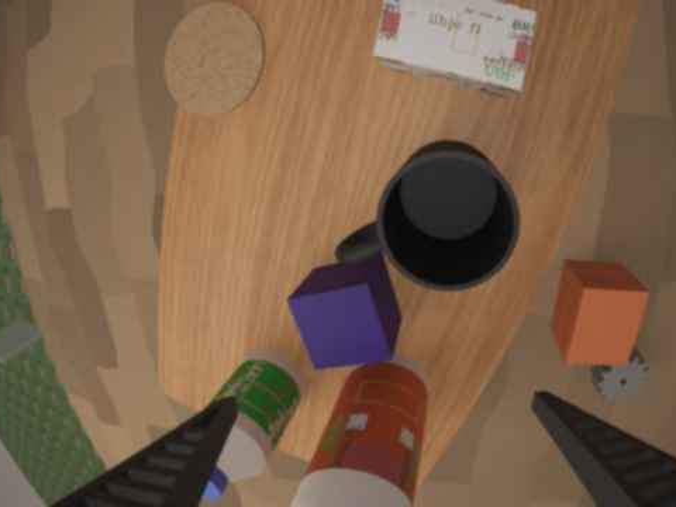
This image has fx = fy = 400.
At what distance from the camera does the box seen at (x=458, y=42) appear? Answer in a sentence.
The box seen at (x=458, y=42) lies at roughly 16.3 cm from the camera.
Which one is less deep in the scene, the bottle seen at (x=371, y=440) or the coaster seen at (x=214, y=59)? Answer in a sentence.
Checking the bottle seen at (x=371, y=440) against the coaster seen at (x=214, y=59), the one with less depth is the bottle.
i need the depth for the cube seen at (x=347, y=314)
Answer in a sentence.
Measured from the camera, the cube seen at (x=347, y=314) is 24.1 cm away.
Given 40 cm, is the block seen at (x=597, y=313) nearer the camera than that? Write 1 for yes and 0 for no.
1
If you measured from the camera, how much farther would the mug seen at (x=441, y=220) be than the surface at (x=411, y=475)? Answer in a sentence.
From the viewpoint, the mug seen at (x=441, y=220) is farther than the surface at (x=411, y=475) by approximately 4.6 cm.
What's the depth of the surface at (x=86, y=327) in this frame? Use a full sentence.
The distance from the camera to the surface at (x=86, y=327) comes out to 41.0 cm.
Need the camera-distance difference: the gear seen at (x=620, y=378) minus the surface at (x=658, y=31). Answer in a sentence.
The gear seen at (x=620, y=378) sits deeper in the scene than the surface at (x=658, y=31), by 6.4 cm.
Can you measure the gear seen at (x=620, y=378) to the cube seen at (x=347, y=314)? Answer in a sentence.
A string stretched from the gear seen at (x=620, y=378) to the cube seen at (x=347, y=314) would measure 21.3 cm.
